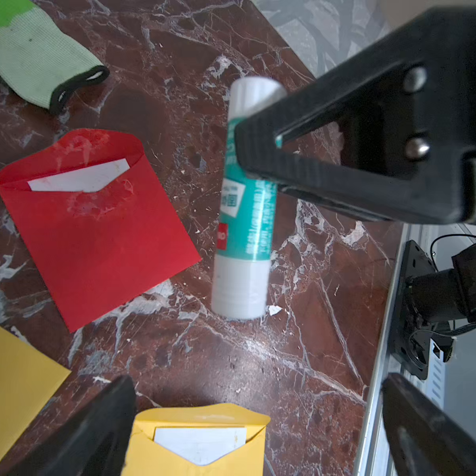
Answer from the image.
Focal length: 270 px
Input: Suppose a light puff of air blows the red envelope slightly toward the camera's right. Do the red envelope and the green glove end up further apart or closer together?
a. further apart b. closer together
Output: a. further apart
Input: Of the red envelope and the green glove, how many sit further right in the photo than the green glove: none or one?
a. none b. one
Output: b. one
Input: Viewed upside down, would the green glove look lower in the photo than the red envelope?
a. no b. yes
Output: b. yes
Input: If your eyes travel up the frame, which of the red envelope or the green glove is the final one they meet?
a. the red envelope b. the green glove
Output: b. the green glove
